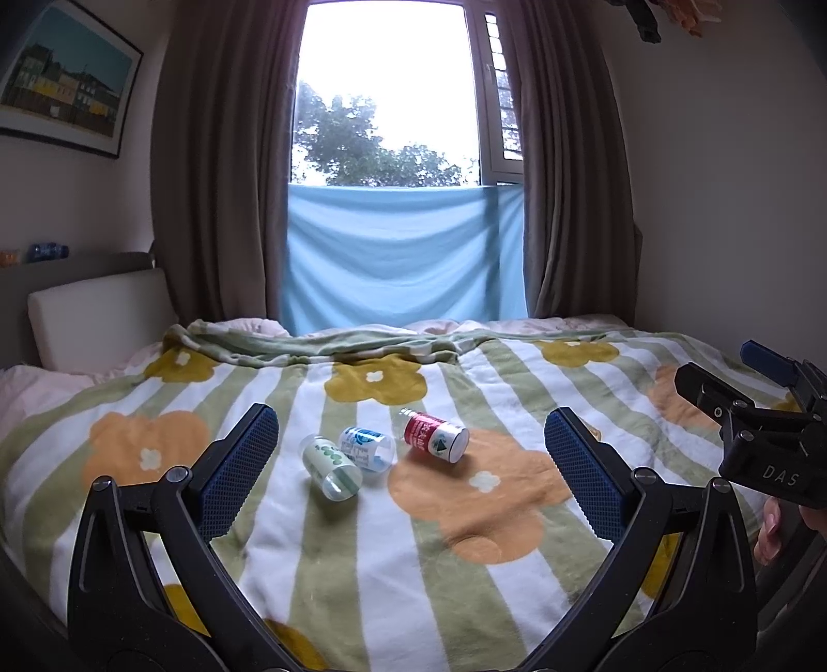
Give me the range from the camera to the blue-print cup at (368, 447).
(a) 9.5 inches
(b) 17.4 inches
b

how long is the thing, the red-print cup at (435, 437)
(a) 2.4 inches
(b) 4.2 inches
(c) 7.4 inches
b

What distance is the red-print cup at (435, 437) from the camera at?
(a) 18.5 inches
(b) 112.7 inches
(c) 33.8 inches
(d) 61.7 inches
a

Work out how far the flowered blanket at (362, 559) is from the camera's viewpoint.
(a) 2.5 inches
(b) 11.2 inches
(c) 5.3 inches
b

Check which of the green-print cup at (334, 468) and the blue cloth is farther from the camera.
(a) the green-print cup
(b) the blue cloth
b

